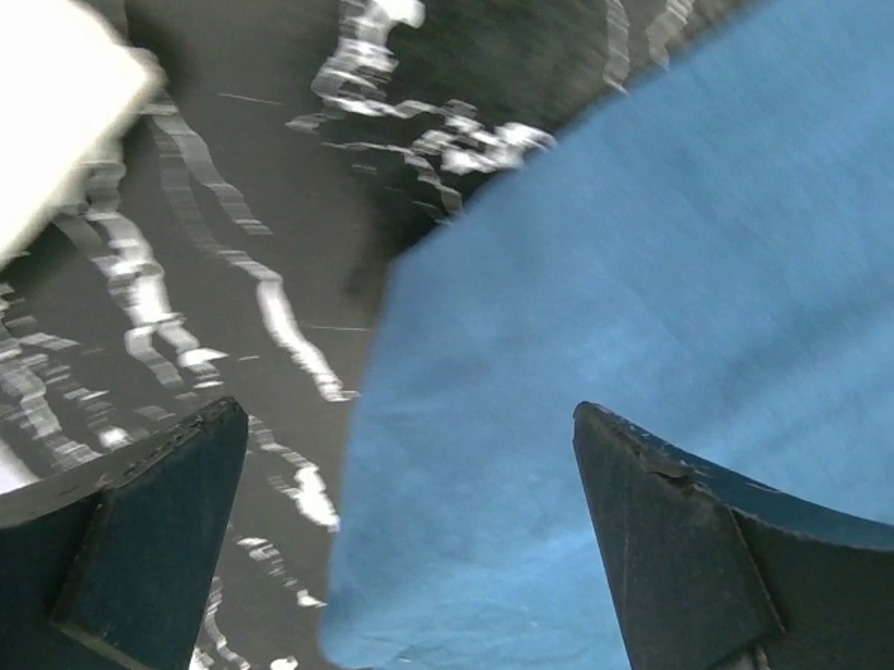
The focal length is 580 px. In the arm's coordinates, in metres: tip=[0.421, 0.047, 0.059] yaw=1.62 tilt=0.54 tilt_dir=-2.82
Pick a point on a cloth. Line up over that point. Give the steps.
Cloth: pixel (682, 270)
Spot straight below the gripper: (436, 347)
Error right in the picture ≈ 0.074 m
Error up in the picture ≈ 0.030 m
Picture right, in the arm's axes = (cos(yaw), sin(yaw)) = (cos(1.62), sin(1.62)) = (-0.049, 0.999)
Picture up, in the arm's axes = (-sin(yaw), cos(yaw)) = (-0.999, -0.049)
Move = error right × picture right + error up × picture up = 0.074 × (-0.049, 0.999) + 0.030 × (-0.999, -0.049) = (-0.034, 0.072) m
Goal = tip + move = (0.421, 0.047) + (-0.034, 0.072) = (0.387, 0.119) m
Distance to move = √((-0.034)² + 0.072²) = 0.080 m
Already lined up (within 0.02 m)? 0.080 ≥ 0.02, so no
